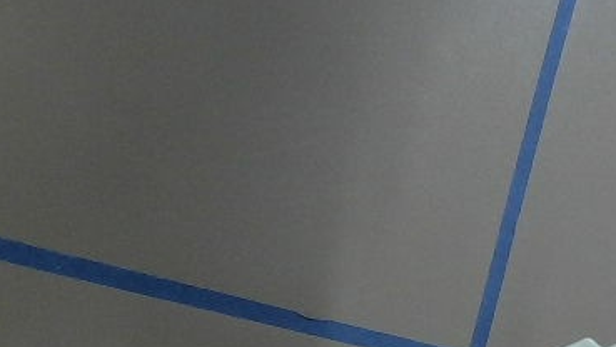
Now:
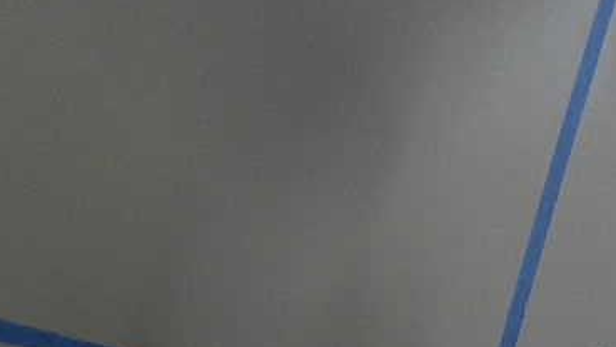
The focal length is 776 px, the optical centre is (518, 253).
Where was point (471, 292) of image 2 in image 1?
[462, 207]
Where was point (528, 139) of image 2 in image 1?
[515, 53]
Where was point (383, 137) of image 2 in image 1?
[369, 50]
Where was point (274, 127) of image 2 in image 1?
[259, 38]
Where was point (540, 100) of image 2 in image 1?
[526, 14]
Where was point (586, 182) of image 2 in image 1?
[574, 98]
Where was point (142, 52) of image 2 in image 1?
out of view
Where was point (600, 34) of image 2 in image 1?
out of view
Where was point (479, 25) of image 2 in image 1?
out of view
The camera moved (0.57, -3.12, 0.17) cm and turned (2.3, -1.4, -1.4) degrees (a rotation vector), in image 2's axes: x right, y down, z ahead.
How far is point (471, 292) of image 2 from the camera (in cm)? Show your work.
Same point in image 1: (462, 207)
Lens distortion: small
Corrected for the turn = (462, 207) rotated by (-2.3, 1.4, 1.4) degrees = (482, 237)
Disparity in y = 237 − 292 = -55 px
Pixels from centre = 237 − 253 = -16 px
Depth = (focal length × move down − pixels from centre × move ahead) ÷ disparity = (776 × (-3.12) − (-16) × 0.17) ÷ (-55) = (-2421.12 − (-2.72)) ÷ (-55) = -2418.4 ÷ (-55) = 44.0 cm
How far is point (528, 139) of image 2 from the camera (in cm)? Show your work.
Same point in image 1: (515, 53)
Lens distortion: small
Corrected for the turn = (515, 53) rotated by (-2.3, 1.4, 1.4) degrees = (538, 86)
Disparity in y = 86 − 139 = -53 px
Pixels from centre = 86 − 253 = -167 px
Depth = (focal length × move down − pixels from centre × move ahead) ÷ disparity = (776 × (-3.12) − (-167) × 0.17) ÷ (-53) = (-2421.12 − (-28.39)) ÷ (-53) = -2392.73 ÷ (-53) = 45.1 cm
